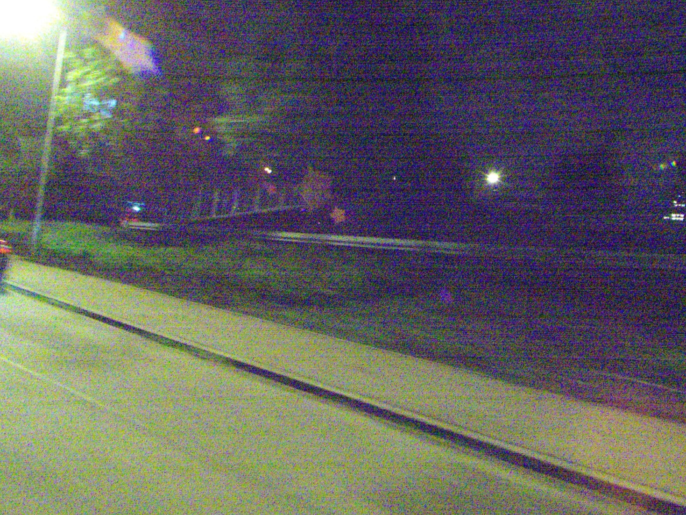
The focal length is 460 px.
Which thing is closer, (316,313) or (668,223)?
(316,313)

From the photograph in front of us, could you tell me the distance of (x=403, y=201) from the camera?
22.8 meters

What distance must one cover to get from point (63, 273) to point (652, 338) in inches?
565

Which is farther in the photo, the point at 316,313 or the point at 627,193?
the point at 627,193

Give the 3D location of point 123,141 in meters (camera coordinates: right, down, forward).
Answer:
(-7.49, -3.81, 16.26)

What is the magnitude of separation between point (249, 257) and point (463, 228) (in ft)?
33.3

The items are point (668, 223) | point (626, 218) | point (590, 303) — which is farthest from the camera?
point (626, 218)

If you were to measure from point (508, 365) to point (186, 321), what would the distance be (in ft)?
18.1

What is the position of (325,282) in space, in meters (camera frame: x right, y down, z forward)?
(-0.39, 0.57, 10.80)

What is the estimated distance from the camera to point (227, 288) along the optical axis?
465 inches

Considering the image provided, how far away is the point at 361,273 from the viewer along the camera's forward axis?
426 inches

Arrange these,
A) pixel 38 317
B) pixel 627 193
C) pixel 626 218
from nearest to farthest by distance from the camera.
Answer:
pixel 38 317 < pixel 626 218 < pixel 627 193

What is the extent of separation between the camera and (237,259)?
13736 mm

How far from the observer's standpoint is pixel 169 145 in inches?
672

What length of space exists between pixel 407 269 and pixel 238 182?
72.1 feet

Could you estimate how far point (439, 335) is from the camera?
8.12 m

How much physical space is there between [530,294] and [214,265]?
27.4ft

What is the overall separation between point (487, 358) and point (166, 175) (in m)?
14.4

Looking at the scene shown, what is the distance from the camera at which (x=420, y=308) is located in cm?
937

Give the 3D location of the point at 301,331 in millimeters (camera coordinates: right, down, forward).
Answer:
(-762, 1344, 8705)

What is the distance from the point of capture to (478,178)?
92.7ft

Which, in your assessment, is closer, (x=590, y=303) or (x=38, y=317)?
(x=38, y=317)

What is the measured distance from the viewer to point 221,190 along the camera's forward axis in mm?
33181
